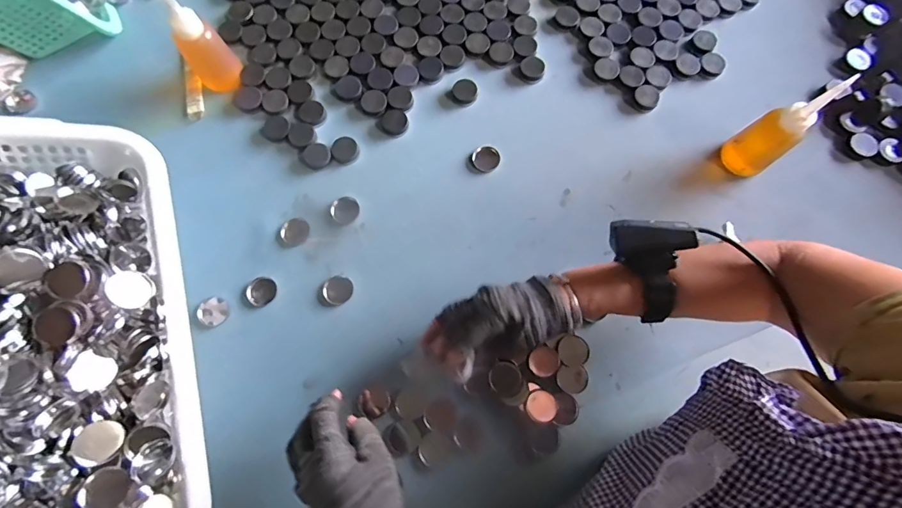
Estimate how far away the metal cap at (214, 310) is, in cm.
48.9
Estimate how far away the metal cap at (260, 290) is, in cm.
49.9
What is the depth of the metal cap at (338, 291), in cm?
50.1
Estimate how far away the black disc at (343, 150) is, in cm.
53.9
